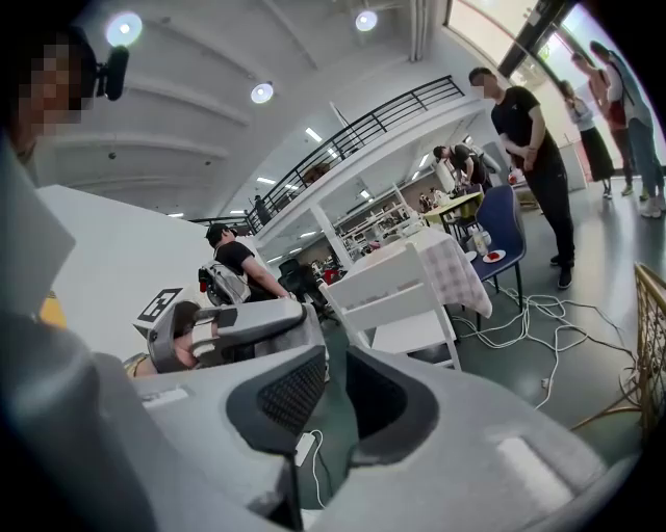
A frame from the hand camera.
The surface at (235, 212) and the surface at (282, 134) are 10.9 feet apart.
The surface at (282, 134) has a depth from the camera of 11.8 feet.
The distance between the lens and the surface at (346, 139) is 11.1 feet.
The distance between the lens and the surface at (439, 360) is 2.8 feet.
Measured from the camera, the closer of the surface at (270, 150) and the surface at (421, 318) is the surface at (421, 318).
Looking through the camera, the surface at (304, 181) is about 13.1 feet away.
Measured from the camera, the surface at (235, 212) is 17.3 feet away.
Between the surface at (421, 318) and the surface at (439, 360), the distance is 1.7 feet.
